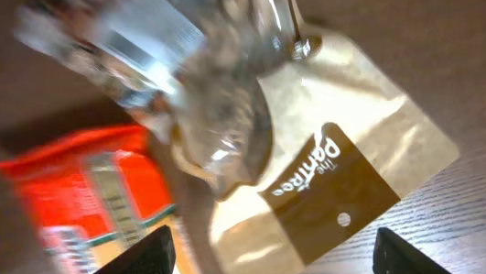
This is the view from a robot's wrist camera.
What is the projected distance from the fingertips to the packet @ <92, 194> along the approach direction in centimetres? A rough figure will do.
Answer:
~8cm.
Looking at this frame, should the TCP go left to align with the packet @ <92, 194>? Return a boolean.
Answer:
True
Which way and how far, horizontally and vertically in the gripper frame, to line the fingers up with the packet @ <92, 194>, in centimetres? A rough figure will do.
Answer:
Left by 11cm, then down by 4cm.
